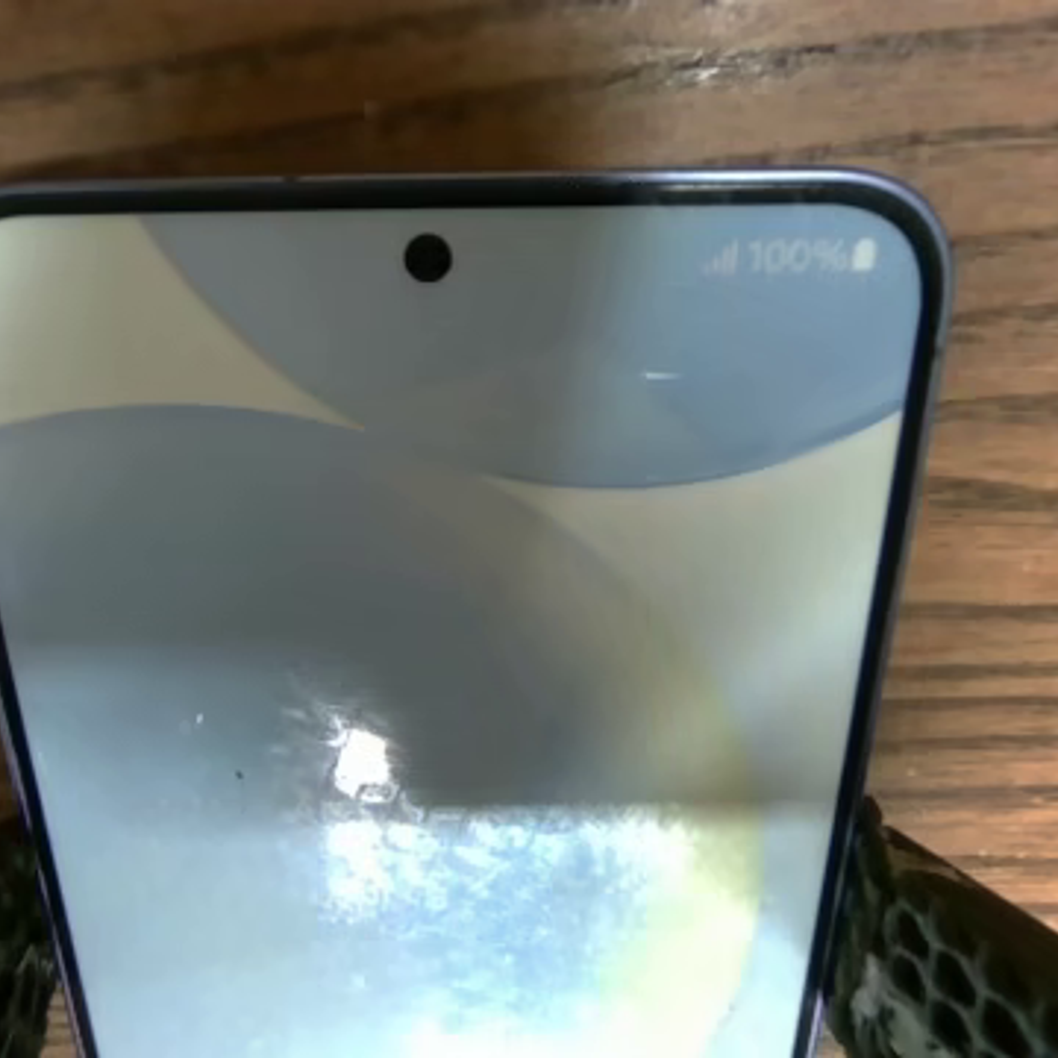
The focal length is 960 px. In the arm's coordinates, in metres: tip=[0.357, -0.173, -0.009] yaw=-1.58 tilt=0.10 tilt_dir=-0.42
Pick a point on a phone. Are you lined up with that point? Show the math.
Phone: at (436, 451)
Where the gripper would land: (450, 869)
Gap right in the image ≈ -0.002 m
Gap up in the image ≈ 0.046 m
Image right, in the arm's axes = (cos(yaw), sin(yaw)) = (cos(-1.58), sin(-1.58)) = (-0.009, -1.000)
Image up, in the arm's axes = (-sin(yaw), cos(yaw)) = (1.000, -0.009)
Move = gap right × image right + gap up × image up = -0.002 × (-0.009, -1.000) + 0.046 × (1.000, -0.009) = (0.046, 0.002) m
New position = tip + move = (0.357, -0.173) + (0.046, 0.002) = (0.403, -0.171) m
Distance to move = √(0.046² + 0.002²) = 0.046 m
Lined up (within 0.02 m)? 0.046 ≥ 0.02, so no
